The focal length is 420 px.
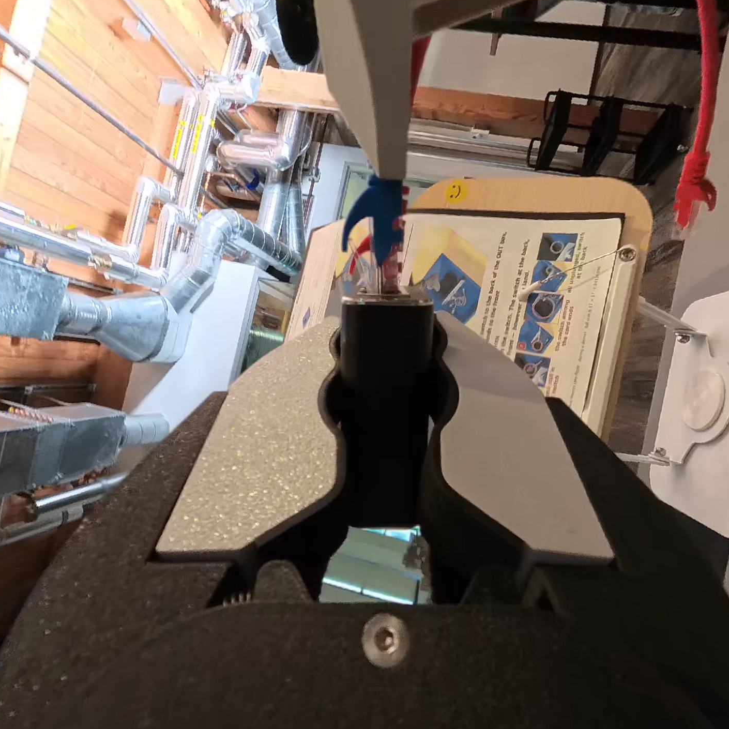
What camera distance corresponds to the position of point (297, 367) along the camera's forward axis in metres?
0.10

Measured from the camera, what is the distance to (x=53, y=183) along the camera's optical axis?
8.369 ft

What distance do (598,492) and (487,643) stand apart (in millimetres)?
35

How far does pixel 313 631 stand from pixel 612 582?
4.2 centimetres

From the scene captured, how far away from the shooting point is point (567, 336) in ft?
1.15

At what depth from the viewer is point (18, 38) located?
75.41 inches

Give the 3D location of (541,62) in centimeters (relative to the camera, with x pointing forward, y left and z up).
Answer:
(436.4, -197.8, 335.7)

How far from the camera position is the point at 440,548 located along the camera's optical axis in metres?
0.08

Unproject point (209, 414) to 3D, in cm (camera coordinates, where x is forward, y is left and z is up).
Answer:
(9.0, 3.2, -1.0)

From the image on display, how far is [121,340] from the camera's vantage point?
2.55m

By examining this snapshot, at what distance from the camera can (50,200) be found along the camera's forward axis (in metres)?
2.56

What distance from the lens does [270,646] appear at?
0.167 feet

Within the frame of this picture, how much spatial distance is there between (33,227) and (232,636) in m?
2.36

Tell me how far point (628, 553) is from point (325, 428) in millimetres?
56

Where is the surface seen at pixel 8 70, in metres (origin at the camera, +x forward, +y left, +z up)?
(1.928, 1.583, 1.323)

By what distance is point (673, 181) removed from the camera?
206.2cm
